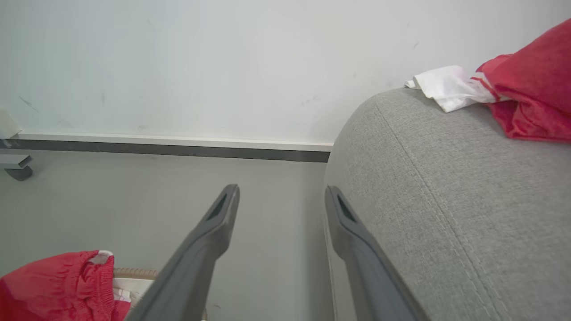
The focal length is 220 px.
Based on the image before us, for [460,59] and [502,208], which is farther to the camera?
[460,59]

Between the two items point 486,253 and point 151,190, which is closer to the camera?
point 486,253

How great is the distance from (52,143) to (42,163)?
7.7 cm

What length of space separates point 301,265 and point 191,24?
0.557m

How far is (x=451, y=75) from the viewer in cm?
23.7

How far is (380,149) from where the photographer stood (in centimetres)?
23.1

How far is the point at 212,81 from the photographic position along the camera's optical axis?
536 mm

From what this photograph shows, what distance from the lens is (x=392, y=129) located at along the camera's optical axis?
9.13 inches

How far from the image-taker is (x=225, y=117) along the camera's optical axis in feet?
1.976

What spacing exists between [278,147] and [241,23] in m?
0.309

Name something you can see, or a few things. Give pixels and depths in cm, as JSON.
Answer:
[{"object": "seat", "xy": [445, 200], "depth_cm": 15.7}, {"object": "dark baseboard", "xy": [169, 149], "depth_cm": 67.8}]

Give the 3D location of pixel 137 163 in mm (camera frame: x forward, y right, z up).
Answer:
(653, -439, 41)

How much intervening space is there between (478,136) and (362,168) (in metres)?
0.104

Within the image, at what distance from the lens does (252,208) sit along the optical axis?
55.1 cm

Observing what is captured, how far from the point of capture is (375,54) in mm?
475

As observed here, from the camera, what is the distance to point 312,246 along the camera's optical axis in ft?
1.583

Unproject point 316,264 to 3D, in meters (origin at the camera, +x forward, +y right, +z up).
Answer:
(0.454, 0.069, -0.181)

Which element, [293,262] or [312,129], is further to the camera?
[312,129]
